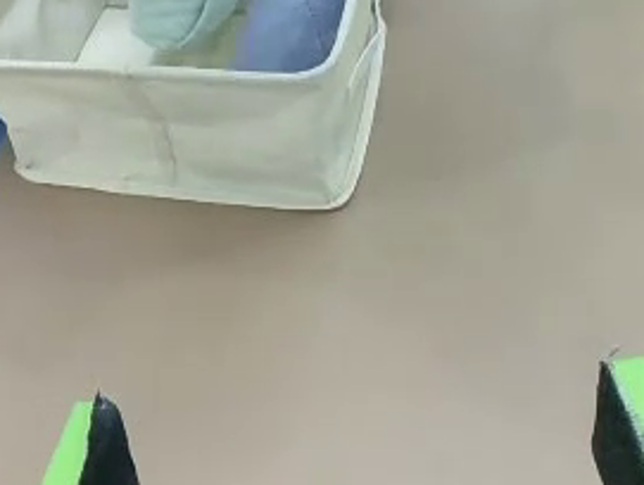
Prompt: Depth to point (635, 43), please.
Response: 70.8 cm

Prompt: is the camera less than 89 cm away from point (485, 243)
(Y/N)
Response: Y

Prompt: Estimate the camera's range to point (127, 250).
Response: 62.4 cm

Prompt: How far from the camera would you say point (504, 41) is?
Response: 72.1 cm

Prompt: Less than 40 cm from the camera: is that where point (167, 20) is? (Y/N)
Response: N

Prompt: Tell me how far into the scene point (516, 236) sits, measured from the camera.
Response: 61.0 cm

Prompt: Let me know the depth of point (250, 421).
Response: 54.6 cm

